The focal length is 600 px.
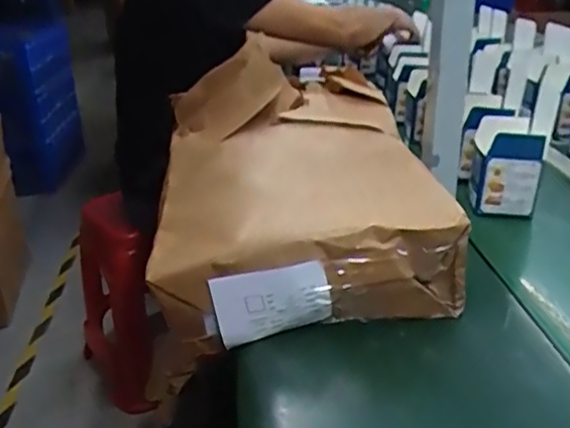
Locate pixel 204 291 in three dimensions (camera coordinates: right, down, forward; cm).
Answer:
(-8.0, 7.6, 60.0)

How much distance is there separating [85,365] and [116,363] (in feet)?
0.263

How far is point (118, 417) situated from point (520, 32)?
118.2 cm

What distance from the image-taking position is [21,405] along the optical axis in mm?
1407

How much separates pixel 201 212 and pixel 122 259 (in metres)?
0.862

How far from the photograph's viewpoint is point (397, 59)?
46.24 inches

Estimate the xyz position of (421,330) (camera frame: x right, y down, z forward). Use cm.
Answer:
(14.0, 12.0, 62.0)

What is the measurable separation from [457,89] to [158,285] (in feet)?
1.424

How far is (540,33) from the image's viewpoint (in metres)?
1.198

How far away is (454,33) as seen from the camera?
709 millimetres

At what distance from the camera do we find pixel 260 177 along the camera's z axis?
68.0cm

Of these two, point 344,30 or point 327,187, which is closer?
point 327,187

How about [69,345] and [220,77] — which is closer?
[220,77]

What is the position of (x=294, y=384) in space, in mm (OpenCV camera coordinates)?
(9, 161, 574)

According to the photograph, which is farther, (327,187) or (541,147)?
(541,147)

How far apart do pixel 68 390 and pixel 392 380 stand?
1.012m

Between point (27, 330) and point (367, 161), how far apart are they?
137.3 cm

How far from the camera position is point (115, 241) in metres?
1.433

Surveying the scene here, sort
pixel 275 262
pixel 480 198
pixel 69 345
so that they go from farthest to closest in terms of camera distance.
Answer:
pixel 69 345 → pixel 480 198 → pixel 275 262

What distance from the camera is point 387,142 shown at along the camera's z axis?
741 millimetres

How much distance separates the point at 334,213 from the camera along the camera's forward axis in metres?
0.603

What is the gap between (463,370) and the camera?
1.907ft

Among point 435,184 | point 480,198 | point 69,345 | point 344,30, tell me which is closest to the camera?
point 435,184
